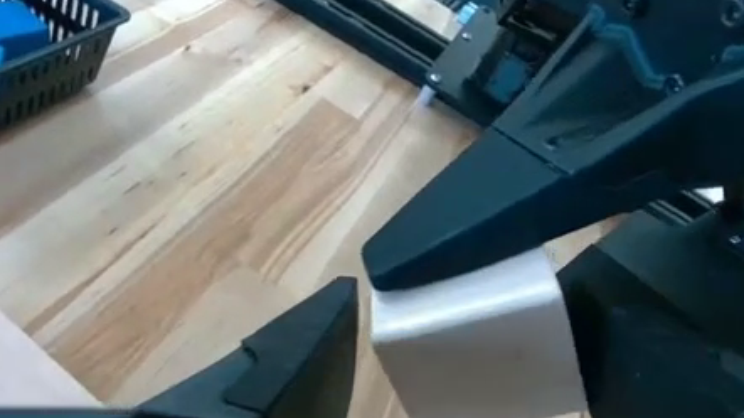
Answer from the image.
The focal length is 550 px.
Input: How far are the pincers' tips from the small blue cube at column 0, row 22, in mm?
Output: 333
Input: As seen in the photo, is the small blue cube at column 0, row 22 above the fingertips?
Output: yes
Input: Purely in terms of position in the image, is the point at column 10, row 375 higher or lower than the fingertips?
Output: lower
